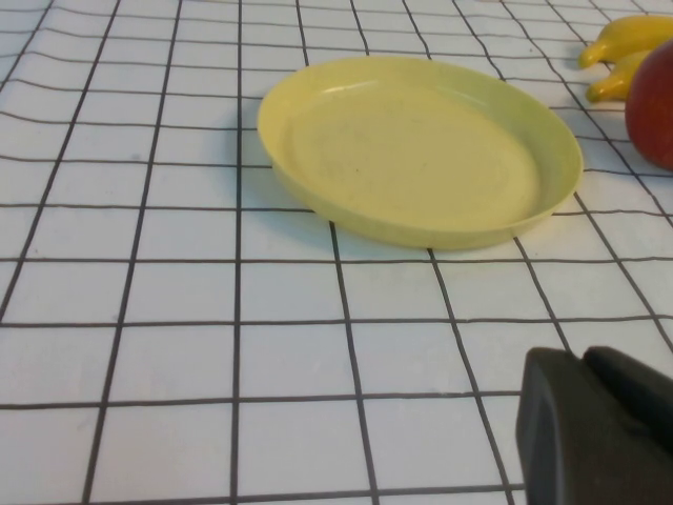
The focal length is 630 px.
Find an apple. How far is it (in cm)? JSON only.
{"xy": [650, 94], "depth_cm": 37.6}
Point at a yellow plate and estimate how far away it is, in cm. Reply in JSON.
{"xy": [422, 153], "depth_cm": 38.2}
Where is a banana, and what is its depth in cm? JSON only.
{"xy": [632, 34], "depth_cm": 49.4}
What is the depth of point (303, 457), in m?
0.230
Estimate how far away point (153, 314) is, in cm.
27.4
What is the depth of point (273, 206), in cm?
33.6
